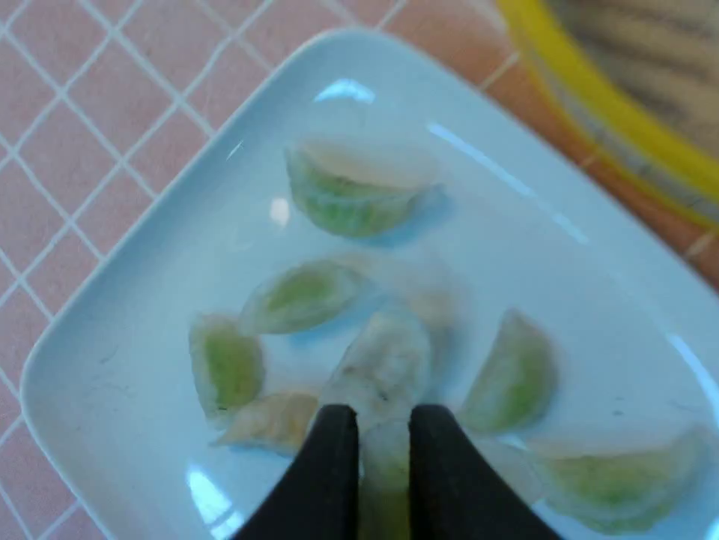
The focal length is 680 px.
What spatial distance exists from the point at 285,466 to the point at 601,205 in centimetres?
15.3

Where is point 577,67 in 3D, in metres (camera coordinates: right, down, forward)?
(0.058, -0.054, 0.184)

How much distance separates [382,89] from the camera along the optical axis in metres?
0.257

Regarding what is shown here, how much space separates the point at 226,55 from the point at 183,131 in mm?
37

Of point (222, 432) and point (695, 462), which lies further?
point (222, 432)

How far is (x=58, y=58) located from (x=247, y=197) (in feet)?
0.406

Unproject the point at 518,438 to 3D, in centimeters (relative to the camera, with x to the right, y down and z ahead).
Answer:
(5.6, 5.9, 23.8)

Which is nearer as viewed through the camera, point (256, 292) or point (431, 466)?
point (431, 466)

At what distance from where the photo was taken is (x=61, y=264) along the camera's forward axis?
314 millimetres

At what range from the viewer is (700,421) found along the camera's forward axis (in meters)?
0.217

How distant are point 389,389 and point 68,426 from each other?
0.145 m

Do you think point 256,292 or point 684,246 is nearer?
point 684,246

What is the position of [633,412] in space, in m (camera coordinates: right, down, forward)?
(0.092, 0.047, 0.227)

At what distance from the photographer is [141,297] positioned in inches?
11.45

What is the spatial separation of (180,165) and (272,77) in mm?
64

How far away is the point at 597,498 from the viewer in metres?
0.214

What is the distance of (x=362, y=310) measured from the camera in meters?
0.257

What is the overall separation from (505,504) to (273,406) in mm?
183

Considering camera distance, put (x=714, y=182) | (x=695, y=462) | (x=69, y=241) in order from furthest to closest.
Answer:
1. (x=69, y=241)
2. (x=695, y=462)
3. (x=714, y=182)

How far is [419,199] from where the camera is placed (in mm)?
253

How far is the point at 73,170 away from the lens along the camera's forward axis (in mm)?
315

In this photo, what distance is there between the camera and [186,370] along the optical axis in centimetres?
28.4

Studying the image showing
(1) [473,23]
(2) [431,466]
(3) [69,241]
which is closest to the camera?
(2) [431,466]
